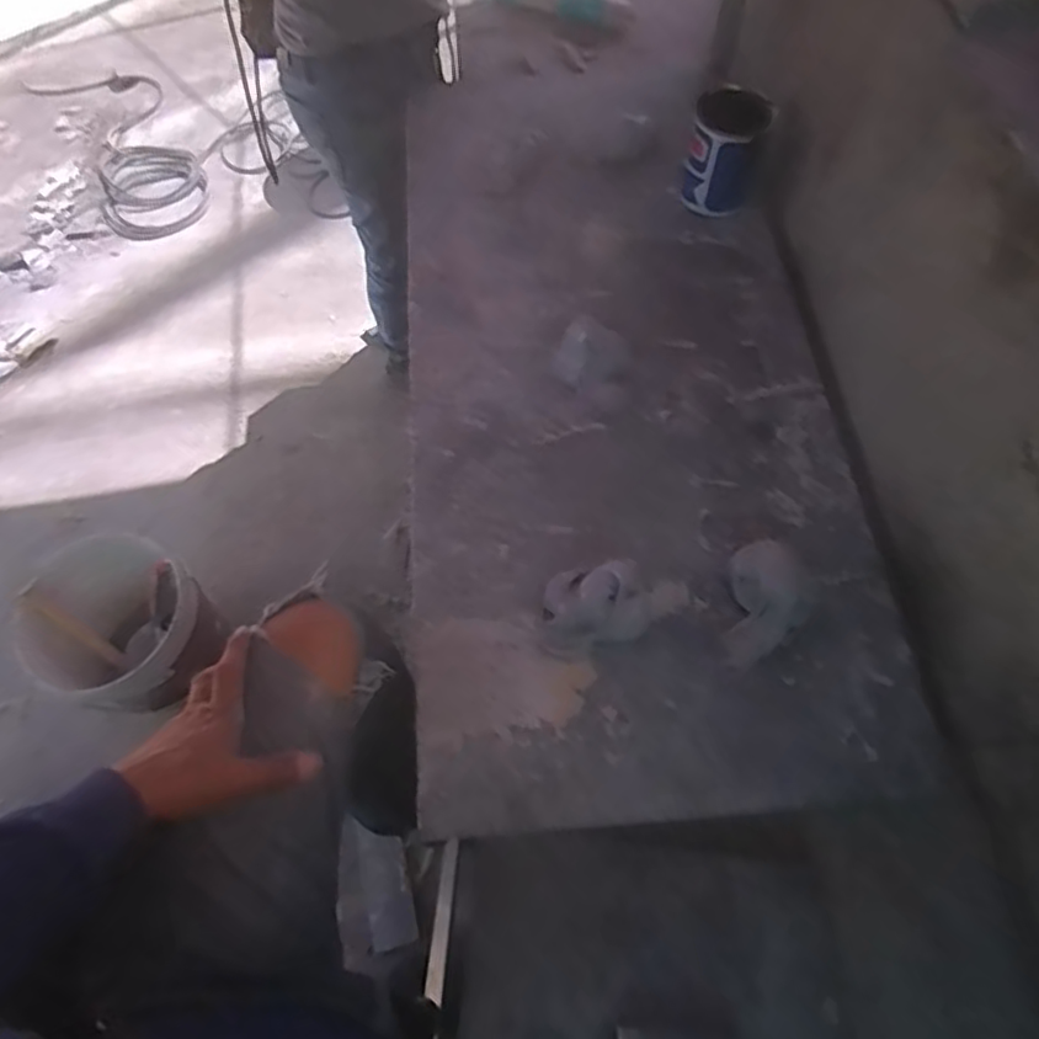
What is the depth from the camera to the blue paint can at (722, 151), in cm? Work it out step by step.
Opposite edges: (742, 88), (700, 215)
Actual size across the line of sight ≈ 17.7 cm
Size in the image = sqrt((742 - 700)^2 + (215 - 88)^2) = 134 px
Focal length ≈ 700 px
Distance = focal length * actual size / size in the image = 700 * 17.7 / 134 = 92.5 cm
